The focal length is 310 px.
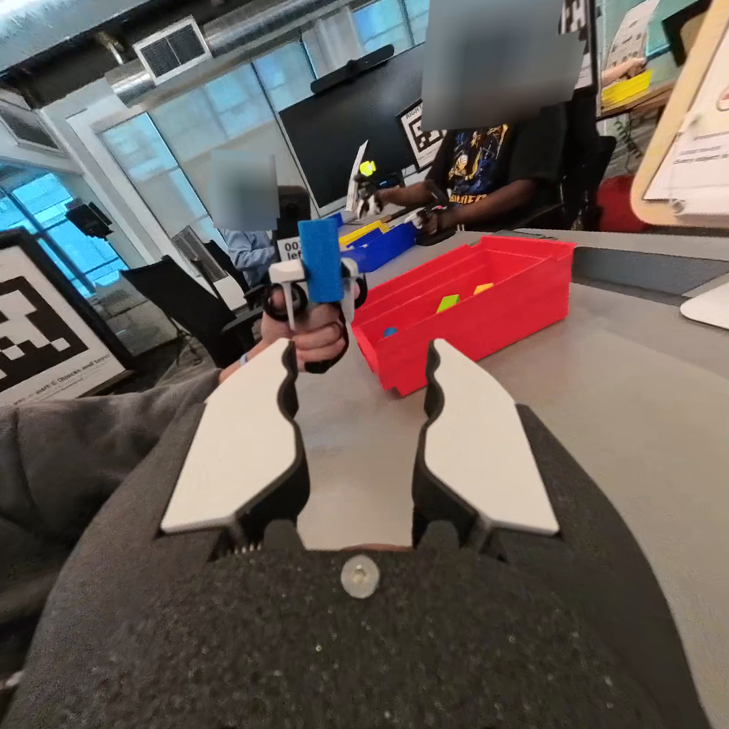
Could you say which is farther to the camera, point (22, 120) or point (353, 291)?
point (22, 120)

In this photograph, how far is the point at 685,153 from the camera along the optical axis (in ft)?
0.978

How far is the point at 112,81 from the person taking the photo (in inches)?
129.95

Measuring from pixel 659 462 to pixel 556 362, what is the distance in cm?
15.5

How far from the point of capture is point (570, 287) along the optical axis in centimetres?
50.2

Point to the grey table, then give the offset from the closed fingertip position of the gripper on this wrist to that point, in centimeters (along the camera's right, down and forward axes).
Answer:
(591, 394), offset (23.7, 4.1, 17.5)

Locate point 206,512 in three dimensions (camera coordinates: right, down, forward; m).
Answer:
(-0.032, 0.030, 0.062)

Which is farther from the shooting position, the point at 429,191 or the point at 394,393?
the point at 429,191

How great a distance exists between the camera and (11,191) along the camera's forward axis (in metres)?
3.678

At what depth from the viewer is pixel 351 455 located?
0.383 meters

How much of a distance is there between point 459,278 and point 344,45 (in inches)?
197.77

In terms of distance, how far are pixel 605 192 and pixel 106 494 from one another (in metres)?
2.968

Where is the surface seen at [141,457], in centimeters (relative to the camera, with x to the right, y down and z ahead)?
(-27.4, 11.4, 37.5)

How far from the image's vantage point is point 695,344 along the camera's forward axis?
1.050ft

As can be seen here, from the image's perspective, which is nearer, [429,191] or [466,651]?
[466,651]

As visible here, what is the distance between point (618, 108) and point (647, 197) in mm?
2654

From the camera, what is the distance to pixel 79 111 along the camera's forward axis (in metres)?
3.672

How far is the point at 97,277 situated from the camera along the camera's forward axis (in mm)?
4325
